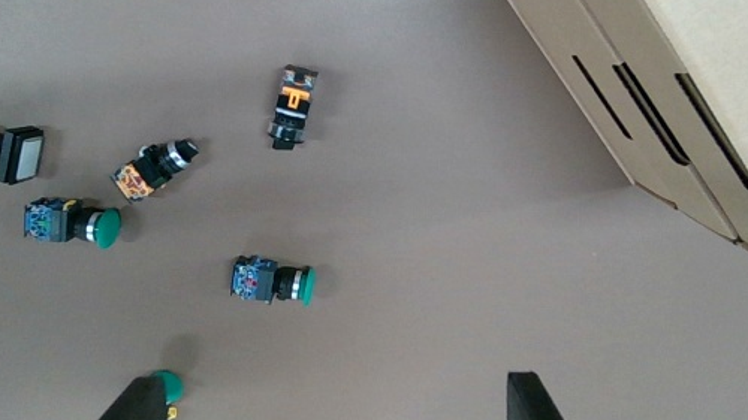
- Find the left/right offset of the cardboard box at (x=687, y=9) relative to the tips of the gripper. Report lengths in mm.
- 170 mm to the right.
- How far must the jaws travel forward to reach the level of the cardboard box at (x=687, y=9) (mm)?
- 141 mm.
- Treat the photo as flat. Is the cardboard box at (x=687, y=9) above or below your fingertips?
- Above.
